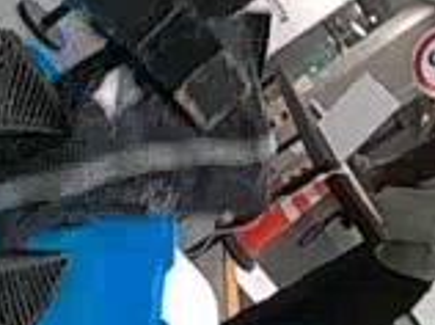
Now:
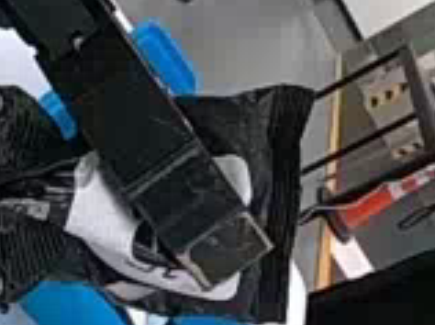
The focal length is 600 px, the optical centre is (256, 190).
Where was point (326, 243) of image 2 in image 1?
[231, 274]
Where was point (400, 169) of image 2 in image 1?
[291, 185]
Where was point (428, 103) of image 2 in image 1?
[308, 122]
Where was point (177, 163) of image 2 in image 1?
moved
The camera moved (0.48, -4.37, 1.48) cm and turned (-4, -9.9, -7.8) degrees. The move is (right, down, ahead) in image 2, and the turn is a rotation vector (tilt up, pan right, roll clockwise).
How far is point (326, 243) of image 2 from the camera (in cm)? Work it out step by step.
Match in image 1: (231, 274)
Lens distortion: small
With the camera's turn undone = (231, 274) rotated by (4, 9.9, 7.8) degrees = (326, 235)
Disparity in y = 235 - 243 = -8 px, too small to triangulate
Depth ~ 342.1 cm
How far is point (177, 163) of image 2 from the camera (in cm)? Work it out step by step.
Match in image 1: it moved, so can't triangulate
Depth ~ 12.6 cm
